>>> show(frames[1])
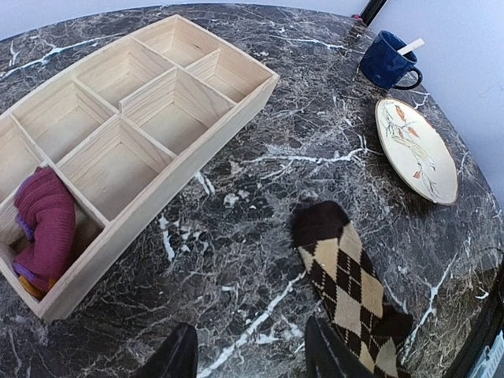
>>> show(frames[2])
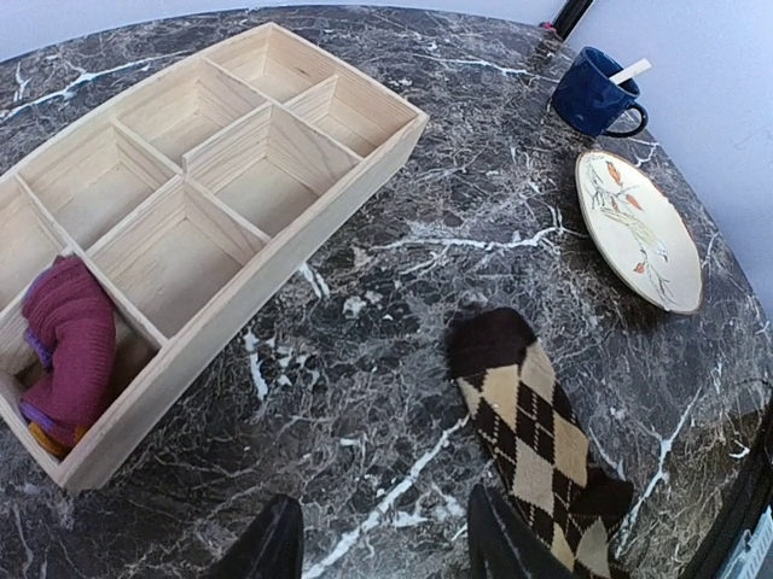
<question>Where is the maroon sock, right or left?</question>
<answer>Left</answer>
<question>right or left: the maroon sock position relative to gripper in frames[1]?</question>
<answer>Left</answer>
